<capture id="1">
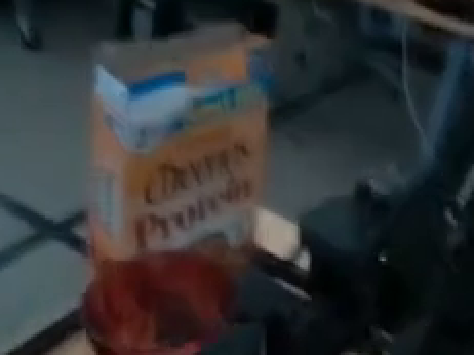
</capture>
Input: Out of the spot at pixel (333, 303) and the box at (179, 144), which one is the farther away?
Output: The box at (179, 144).
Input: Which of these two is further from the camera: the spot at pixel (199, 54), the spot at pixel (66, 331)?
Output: The spot at pixel (66, 331).
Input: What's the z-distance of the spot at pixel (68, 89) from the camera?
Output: 139.1 inches.
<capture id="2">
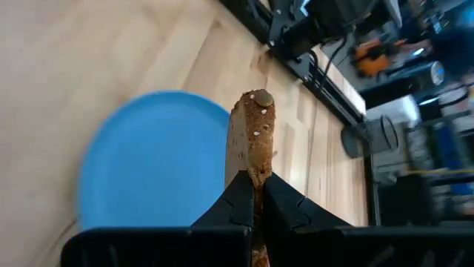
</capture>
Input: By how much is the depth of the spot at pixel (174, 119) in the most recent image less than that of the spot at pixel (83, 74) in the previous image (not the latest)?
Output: 135.7 inches.
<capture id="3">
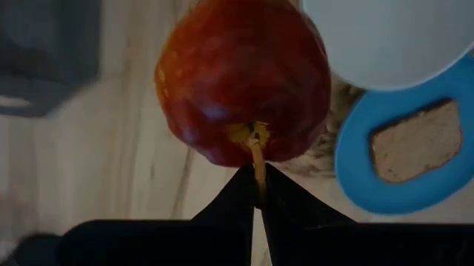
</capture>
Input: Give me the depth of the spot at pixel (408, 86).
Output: 7.8 inches.
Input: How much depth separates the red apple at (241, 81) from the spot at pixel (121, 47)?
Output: 6.2 inches.
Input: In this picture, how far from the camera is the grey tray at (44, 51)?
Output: 9.4 inches.
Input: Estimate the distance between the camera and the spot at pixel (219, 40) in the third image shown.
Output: 3.4 inches.
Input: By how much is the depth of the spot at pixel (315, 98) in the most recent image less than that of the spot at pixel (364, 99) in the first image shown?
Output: 152.0 inches.
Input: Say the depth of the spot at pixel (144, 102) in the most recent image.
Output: 10.6 inches.
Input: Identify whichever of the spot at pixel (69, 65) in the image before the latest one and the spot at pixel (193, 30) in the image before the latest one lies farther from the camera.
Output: The spot at pixel (193, 30) in the image before the latest one.
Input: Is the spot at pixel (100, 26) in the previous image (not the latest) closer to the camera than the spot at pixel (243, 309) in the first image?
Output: Yep.
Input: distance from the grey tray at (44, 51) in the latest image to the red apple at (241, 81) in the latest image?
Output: 10.1 inches.
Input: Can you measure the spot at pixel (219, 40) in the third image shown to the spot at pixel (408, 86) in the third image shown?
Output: 7.3 inches.
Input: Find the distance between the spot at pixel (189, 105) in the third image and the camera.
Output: 3.7 inches.
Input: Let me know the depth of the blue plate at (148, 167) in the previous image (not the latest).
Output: 9.0 inches.
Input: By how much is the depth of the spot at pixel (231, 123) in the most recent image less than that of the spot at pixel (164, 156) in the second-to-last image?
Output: 5.8 inches.
